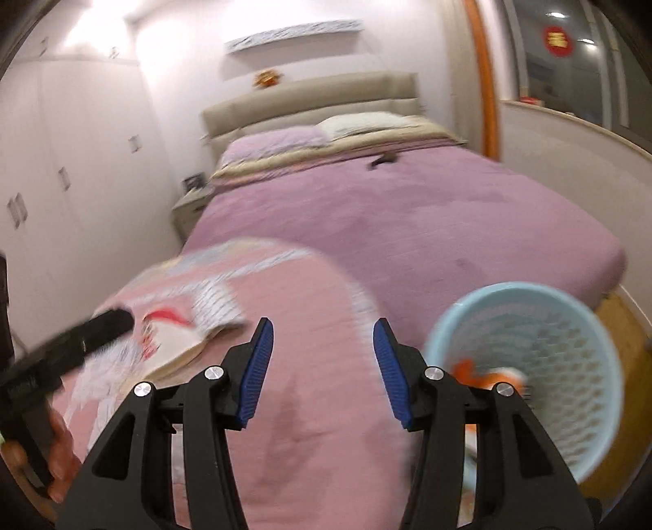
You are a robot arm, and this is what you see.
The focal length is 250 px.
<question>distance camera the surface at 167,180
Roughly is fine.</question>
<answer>About 1.89 m</answer>
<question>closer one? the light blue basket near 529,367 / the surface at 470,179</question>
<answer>The light blue basket near 529,367</answer>
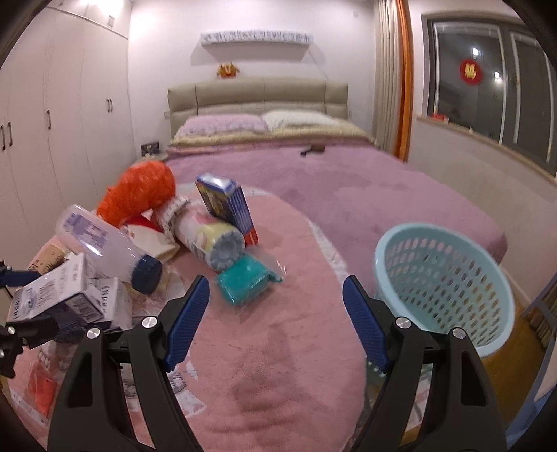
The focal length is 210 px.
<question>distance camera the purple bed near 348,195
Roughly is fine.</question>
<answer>About 0.83 m</answer>
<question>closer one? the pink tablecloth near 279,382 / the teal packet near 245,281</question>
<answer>The pink tablecloth</answer>
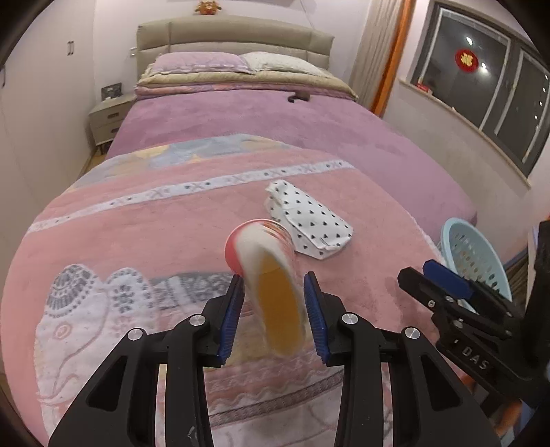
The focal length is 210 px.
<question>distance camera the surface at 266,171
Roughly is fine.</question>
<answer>About 0.25 m</answer>
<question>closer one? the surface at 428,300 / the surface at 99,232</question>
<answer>The surface at 428,300</answer>
